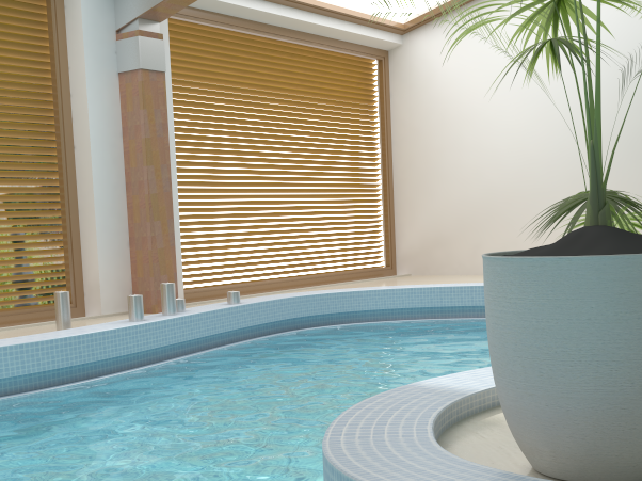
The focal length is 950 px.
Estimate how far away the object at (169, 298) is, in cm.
756.2
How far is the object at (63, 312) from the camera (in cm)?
726.7
